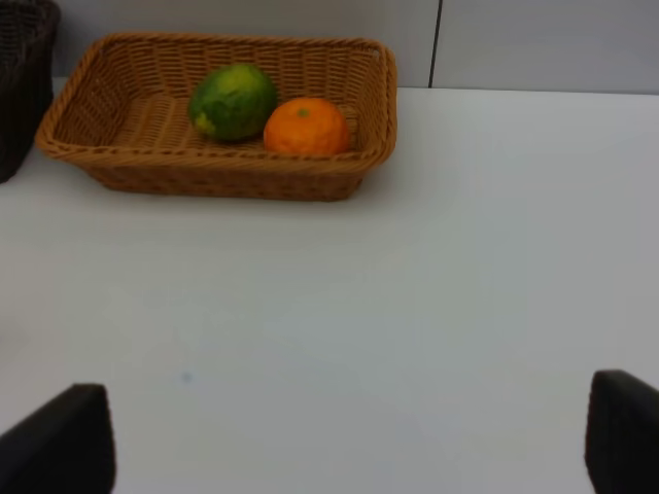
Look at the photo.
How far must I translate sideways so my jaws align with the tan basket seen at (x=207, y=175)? 0.105 m to the left
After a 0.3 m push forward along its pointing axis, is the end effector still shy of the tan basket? yes
